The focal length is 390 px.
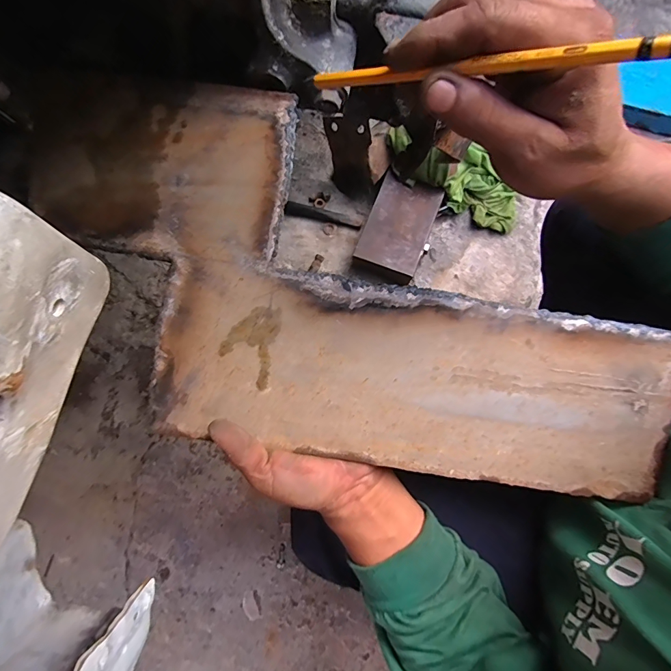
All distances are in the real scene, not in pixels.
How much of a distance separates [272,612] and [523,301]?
0.672 m

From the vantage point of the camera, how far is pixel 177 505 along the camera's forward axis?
664 mm

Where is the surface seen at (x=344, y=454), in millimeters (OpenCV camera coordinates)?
(7, 89, 293)

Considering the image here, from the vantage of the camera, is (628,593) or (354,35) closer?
(628,593)

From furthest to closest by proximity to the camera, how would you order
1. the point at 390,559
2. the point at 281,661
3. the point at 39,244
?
1. the point at 281,661
2. the point at 390,559
3. the point at 39,244

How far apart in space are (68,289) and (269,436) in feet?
0.595

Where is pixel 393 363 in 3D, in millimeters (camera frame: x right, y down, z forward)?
(43, 21, 284)

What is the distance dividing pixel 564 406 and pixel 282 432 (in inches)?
8.20

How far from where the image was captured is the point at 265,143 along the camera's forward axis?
27.3cm

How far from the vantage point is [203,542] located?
0.654 metres

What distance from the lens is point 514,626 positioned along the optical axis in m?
0.307

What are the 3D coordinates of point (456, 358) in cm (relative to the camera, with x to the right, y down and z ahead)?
(8.9, 1.6, 28.2)

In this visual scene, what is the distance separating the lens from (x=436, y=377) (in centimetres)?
28.5

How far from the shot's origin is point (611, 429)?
28.6 centimetres

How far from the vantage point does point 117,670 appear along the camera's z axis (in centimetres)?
26.5

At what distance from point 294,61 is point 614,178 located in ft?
0.706

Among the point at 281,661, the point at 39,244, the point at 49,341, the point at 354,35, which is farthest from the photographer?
the point at 281,661

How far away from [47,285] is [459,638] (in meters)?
0.340

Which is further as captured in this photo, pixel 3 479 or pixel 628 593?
pixel 628 593

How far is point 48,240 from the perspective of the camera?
5.09 inches

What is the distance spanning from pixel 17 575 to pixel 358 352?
298 mm

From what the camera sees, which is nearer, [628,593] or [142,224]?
[628,593]

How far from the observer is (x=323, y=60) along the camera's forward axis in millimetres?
261
